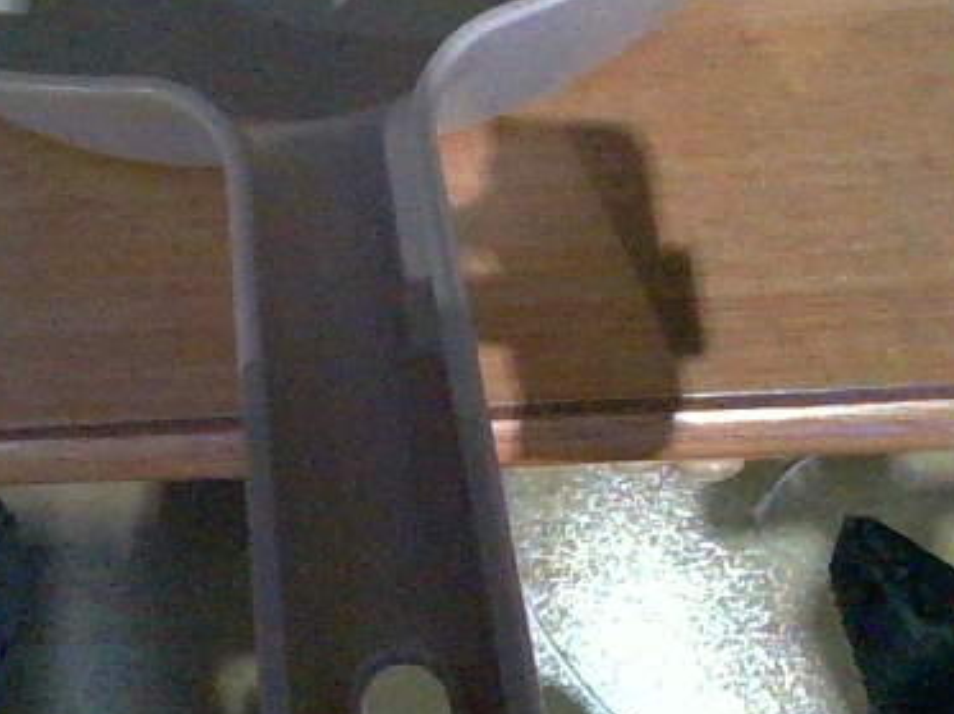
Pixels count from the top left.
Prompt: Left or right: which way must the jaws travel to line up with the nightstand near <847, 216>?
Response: right

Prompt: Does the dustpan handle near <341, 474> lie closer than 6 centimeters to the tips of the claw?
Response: yes

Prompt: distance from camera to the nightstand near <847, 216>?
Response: 19.9 centimeters

